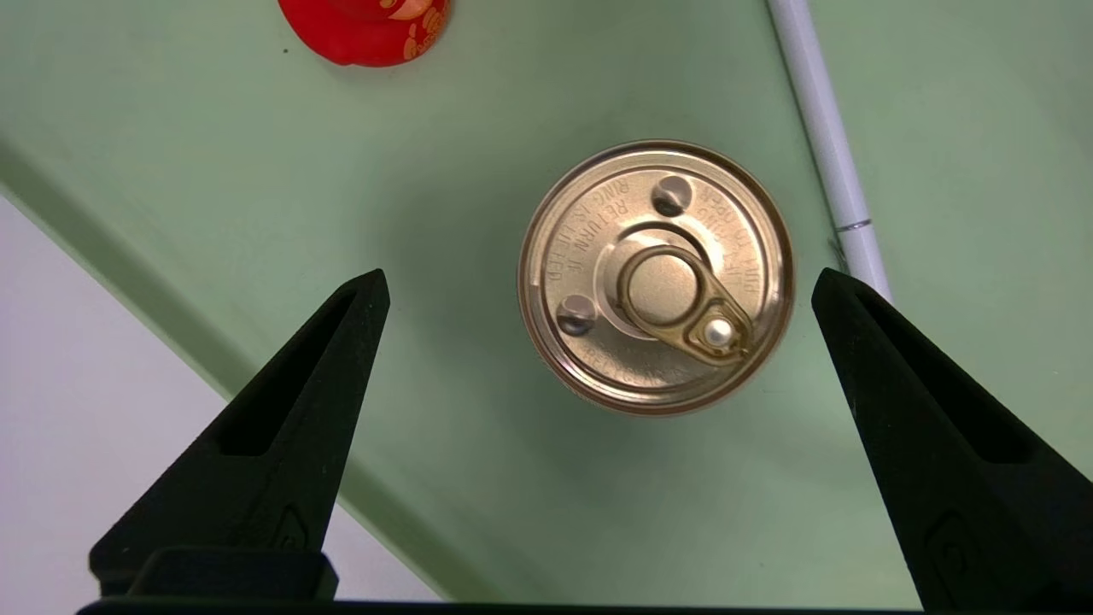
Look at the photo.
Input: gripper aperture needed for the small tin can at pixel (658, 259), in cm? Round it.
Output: 7 centimeters
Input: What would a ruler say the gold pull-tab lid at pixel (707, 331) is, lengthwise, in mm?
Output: 35 millimeters
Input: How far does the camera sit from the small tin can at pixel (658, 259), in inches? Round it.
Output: 5 inches
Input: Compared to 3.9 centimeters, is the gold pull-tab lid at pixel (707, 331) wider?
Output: Nope
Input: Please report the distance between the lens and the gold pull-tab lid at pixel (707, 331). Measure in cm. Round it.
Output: 13 centimeters
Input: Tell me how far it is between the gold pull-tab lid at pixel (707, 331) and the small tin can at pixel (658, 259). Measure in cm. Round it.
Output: 2 centimeters
